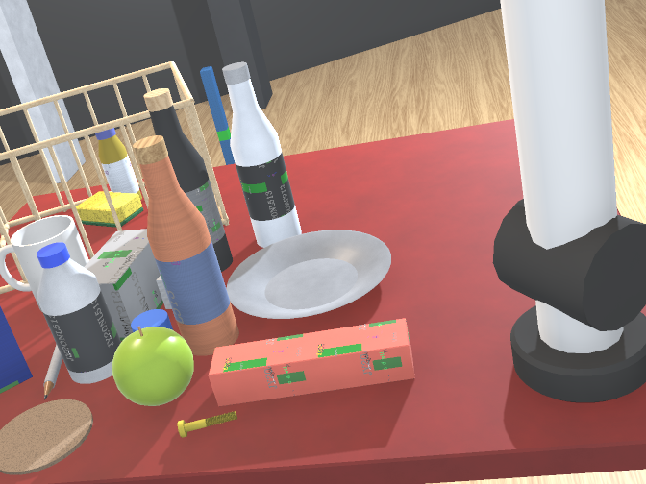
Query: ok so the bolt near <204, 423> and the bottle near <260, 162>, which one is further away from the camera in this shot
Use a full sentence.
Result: As for the bolt near <204, 423> and the bottle near <260, 162>, the farther away is the bottle.
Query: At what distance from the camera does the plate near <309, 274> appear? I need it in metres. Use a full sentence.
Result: The plate near <309, 274> appears at a camera distance of 0.941 m.
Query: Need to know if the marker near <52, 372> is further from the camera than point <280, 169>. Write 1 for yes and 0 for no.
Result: 0
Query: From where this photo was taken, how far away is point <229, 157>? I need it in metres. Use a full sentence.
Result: From where the picture was taken, point <229, 157> is about 2.829 m away.
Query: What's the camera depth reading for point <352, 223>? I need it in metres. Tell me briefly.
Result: The depth of point <352, 223> is 1.044 m.
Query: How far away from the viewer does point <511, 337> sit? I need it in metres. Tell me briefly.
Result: In camera coordinates, point <511, 337> has a depth of 0.710 m.
